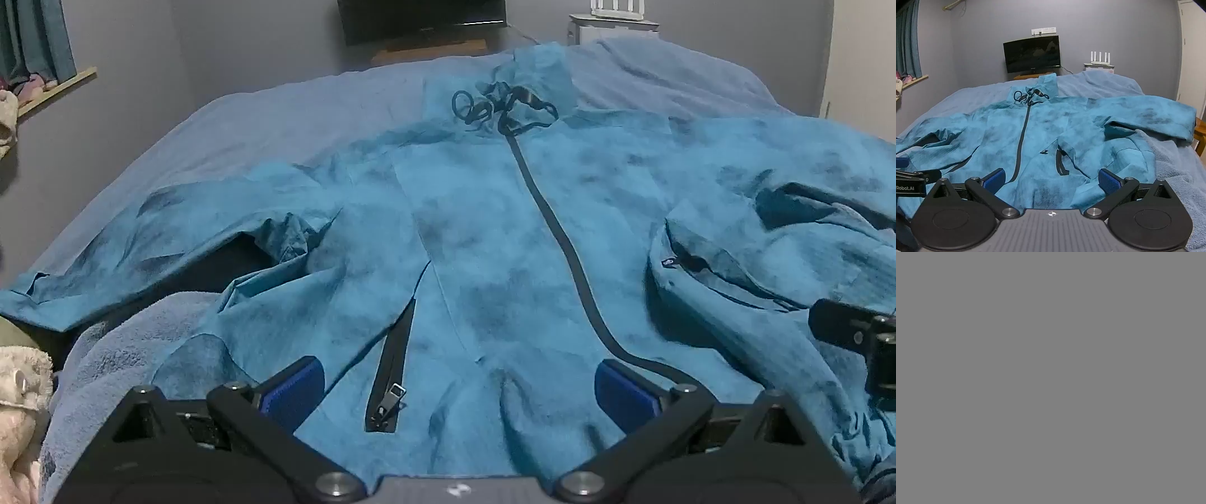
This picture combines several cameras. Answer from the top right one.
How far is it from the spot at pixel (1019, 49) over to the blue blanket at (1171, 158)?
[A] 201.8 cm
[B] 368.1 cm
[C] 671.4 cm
A
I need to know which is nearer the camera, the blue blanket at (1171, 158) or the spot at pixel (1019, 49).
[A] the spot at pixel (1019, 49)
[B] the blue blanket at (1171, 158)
B
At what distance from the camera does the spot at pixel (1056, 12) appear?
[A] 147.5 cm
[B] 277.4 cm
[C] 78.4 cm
A
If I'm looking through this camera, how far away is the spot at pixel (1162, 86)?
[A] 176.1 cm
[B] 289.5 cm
A
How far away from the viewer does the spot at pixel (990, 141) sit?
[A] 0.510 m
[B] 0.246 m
A
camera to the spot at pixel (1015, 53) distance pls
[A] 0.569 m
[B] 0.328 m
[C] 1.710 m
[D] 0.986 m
C
